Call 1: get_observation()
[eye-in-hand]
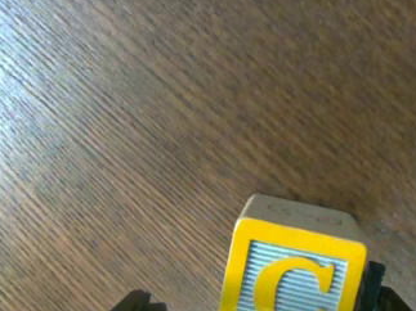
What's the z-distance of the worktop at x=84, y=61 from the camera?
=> The depth is 130 millimetres.
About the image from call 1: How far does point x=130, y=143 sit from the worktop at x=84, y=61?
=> Close to 29 millimetres.
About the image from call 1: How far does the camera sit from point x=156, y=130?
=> It's 127 millimetres away.
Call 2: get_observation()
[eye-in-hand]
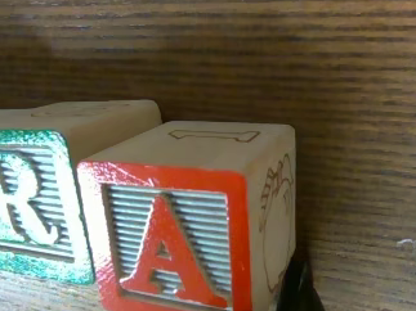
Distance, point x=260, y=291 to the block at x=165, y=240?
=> Around 18 millimetres.
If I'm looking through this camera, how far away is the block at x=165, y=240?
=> Depth: 67 millimetres.
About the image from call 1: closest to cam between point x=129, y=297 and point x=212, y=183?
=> Point x=129, y=297 is closer.
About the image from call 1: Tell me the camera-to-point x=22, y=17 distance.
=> The camera is 133 millimetres from point x=22, y=17.
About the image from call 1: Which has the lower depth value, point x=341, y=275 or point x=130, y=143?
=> That would be point x=341, y=275.
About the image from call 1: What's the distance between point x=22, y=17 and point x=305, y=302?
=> Around 117 millimetres.
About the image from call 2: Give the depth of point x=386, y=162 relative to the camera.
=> 80 millimetres, roughly.
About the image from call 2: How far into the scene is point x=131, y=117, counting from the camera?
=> The camera is 87 millimetres from point x=131, y=117.
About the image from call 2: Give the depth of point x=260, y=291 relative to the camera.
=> It's roughly 68 millimetres from the lens.
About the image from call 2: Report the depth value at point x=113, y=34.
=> Somewhere near 97 millimetres.
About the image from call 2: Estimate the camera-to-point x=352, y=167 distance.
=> 83 millimetres or so.
